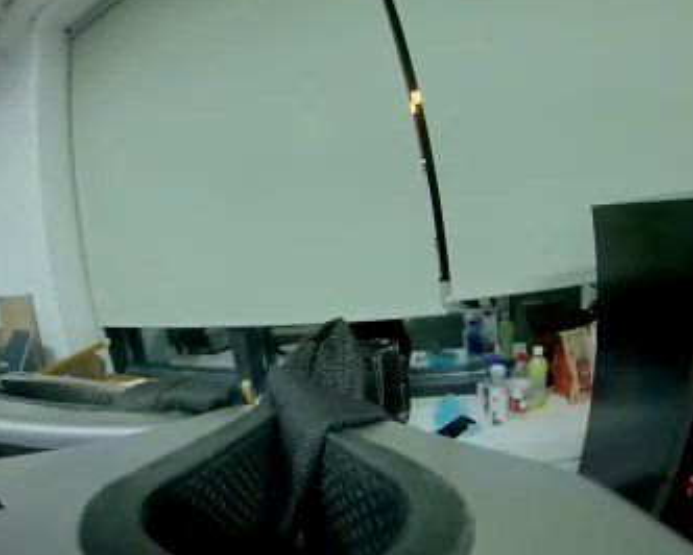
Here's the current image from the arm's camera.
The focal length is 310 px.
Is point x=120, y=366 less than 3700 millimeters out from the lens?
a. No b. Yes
b. Yes
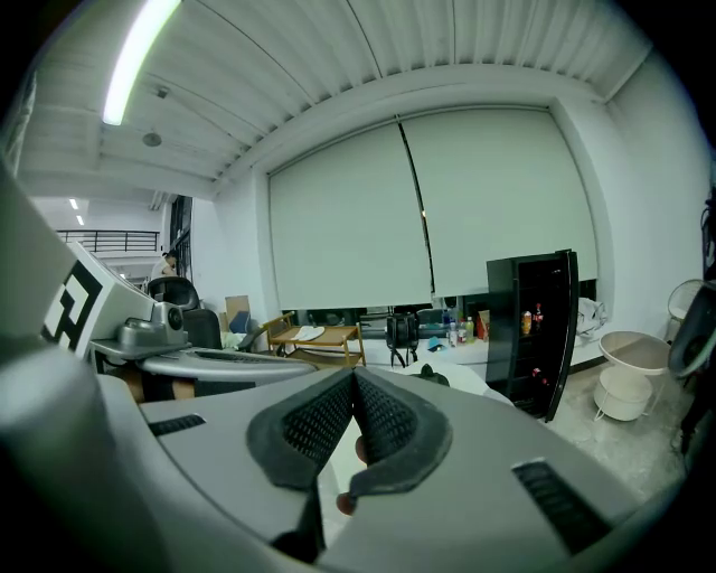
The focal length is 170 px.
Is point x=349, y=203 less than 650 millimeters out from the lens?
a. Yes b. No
b. No
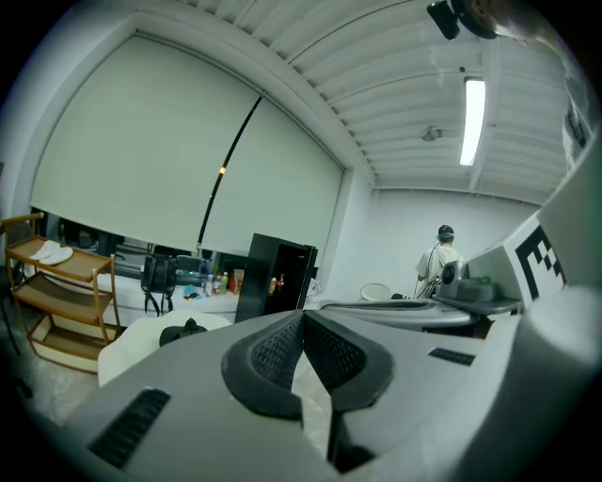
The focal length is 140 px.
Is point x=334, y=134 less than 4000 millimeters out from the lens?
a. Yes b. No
a. Yes
